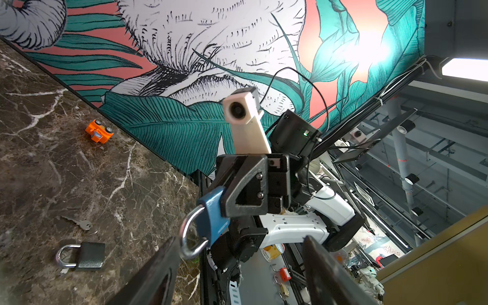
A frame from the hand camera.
Say someone nudges the silver key located at [85, 225] straight toward the middle of the picture. Would it slide right or left?
[a] right
[b] left

a

A card covers exactly one half of the image, right or left. Which half must it be if the silver key located at [85, 225] is hidden?
[a] left
[b] right

a

